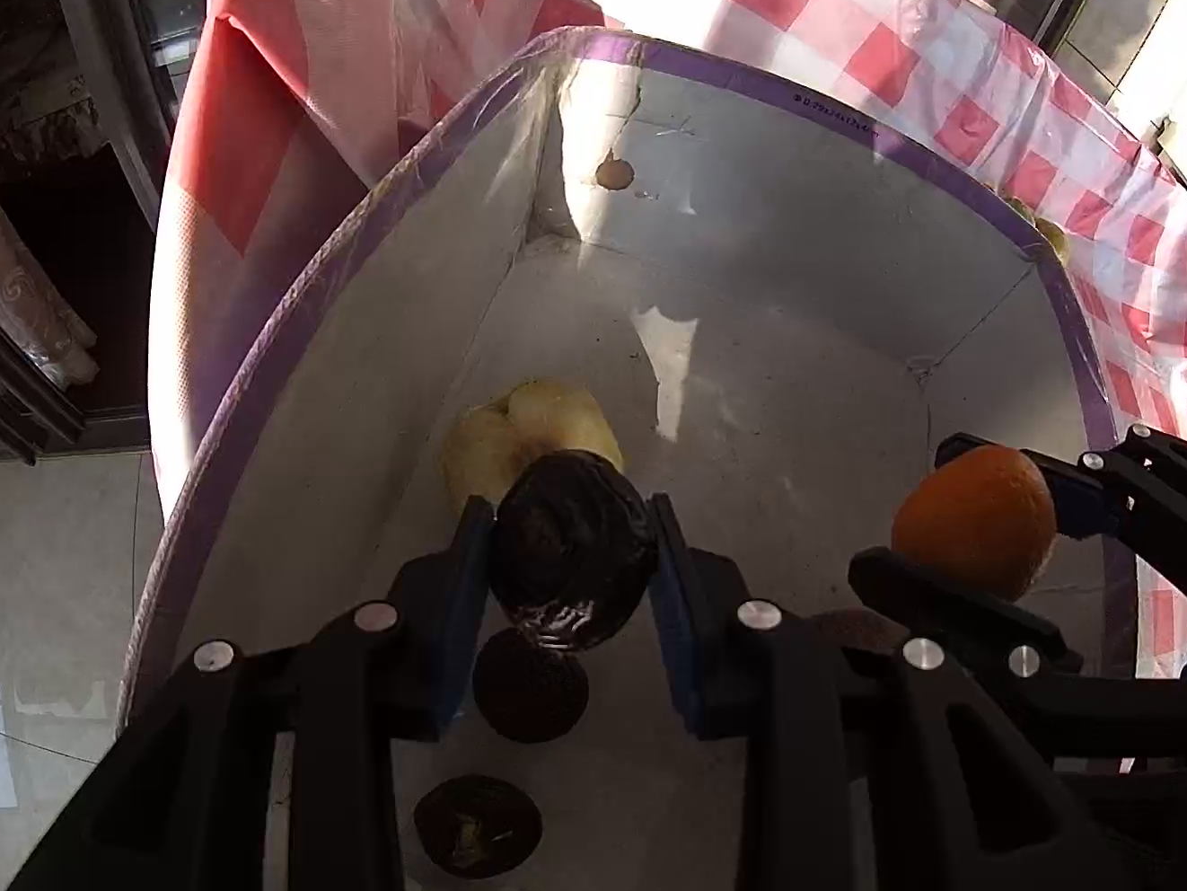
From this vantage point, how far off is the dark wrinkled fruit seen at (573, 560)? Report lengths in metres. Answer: 0.102 metres
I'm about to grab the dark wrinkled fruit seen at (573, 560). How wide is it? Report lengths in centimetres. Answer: 3.7 centimetres
